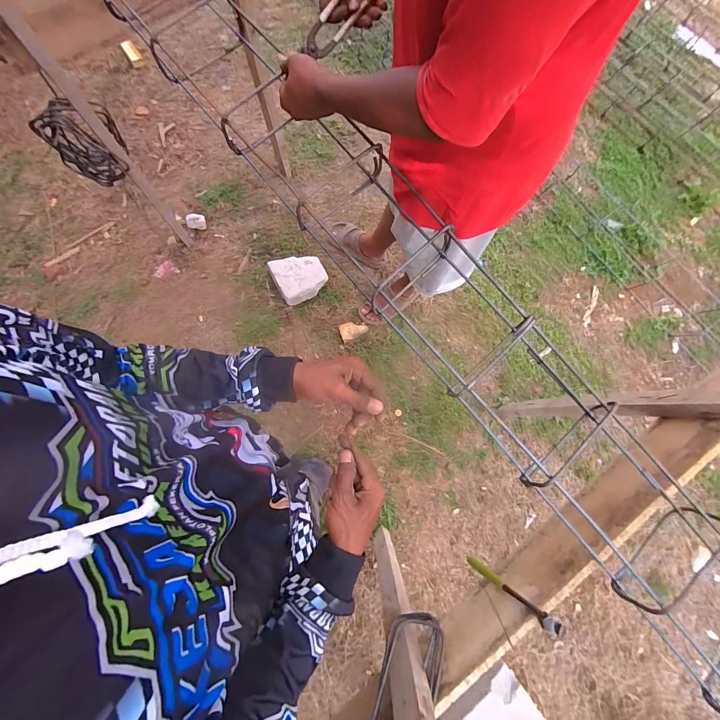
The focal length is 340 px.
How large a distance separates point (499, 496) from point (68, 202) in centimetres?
218.8

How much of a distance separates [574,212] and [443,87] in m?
1.550

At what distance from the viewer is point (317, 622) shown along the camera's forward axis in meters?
0.361

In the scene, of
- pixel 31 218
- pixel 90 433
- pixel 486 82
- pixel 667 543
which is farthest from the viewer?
pixel 31 218

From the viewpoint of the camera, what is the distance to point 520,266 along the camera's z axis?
1.558 m

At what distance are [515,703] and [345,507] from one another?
1.271 m

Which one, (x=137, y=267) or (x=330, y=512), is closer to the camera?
(x=330, y=512)

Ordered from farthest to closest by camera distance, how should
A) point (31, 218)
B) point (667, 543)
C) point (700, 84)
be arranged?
point (700, 84) → point (31, 218) → point (667, 543)

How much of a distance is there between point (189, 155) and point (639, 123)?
224.2cm

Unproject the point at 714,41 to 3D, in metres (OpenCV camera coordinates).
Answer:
(1.686, -1.514, 1.627)

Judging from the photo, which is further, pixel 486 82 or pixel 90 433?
pixel 486 82

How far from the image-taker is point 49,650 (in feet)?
0.488

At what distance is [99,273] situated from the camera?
144.3cm

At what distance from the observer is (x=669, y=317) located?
147.6 centimetres

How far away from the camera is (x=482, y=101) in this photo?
39.9 cm

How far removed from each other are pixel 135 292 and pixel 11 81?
1.075 meters

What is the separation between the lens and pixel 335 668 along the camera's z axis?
3.806 feet

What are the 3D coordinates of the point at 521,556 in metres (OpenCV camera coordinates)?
(0.316, 0.385, 0.668)

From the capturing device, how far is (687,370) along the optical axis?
1.435 metres

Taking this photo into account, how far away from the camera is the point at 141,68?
5.277ft

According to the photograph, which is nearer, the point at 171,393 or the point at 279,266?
the point at 171,393

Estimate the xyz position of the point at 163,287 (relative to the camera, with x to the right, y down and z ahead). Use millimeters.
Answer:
(-832, -304, 1445)

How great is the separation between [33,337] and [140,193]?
155.0 centimetres
